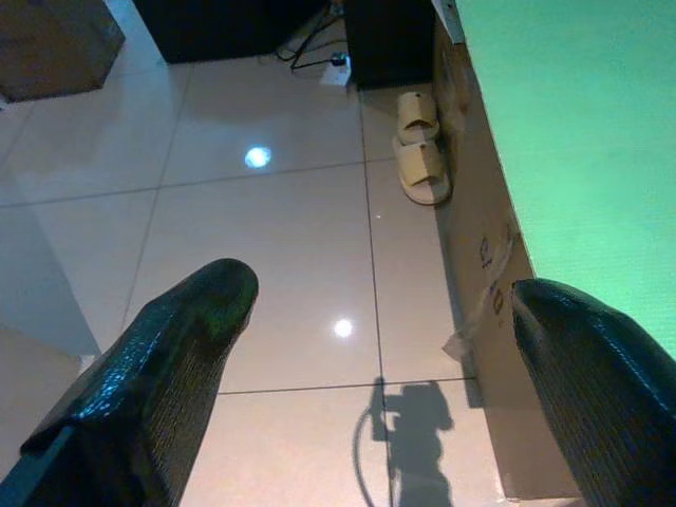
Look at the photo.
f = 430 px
In this photo, of the surface at 181,428 and the surface at 158,179, the one closer to the camera is the surface at 181,428.
In this photo, of the surface at 455,27 and the surface at 434,249, the one closer to the camera is the surface at 455,27.
In this photo, of the surface at 410,492 and the surface at 346,173, the one closer to the camera is the surface at 410,492.
From where the picture was taken, the surface at 596,219 is about 24.0 cm away.
distance from the surface at 455,27 to the surface at 346,173 is roughly 66.1 cm
In the real scene, the surface at 181,428 and the surface at 410,492 are separated by 72.0 cm, point to point.
